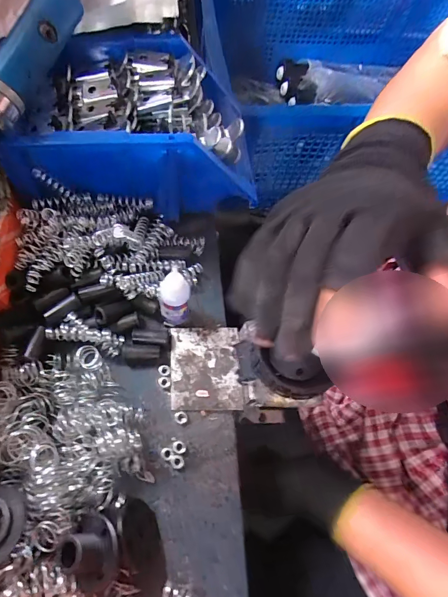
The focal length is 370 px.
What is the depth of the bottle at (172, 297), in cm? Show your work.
Endpoints: (174, 268), (174, 326)
Actual size ≈ 5.0 cm
Size in the image = 326 - 268 = 58 px
Distance from the camera = focal length · actual size / size in the image = 370 · 5.0 / 58 = 31.9 cm
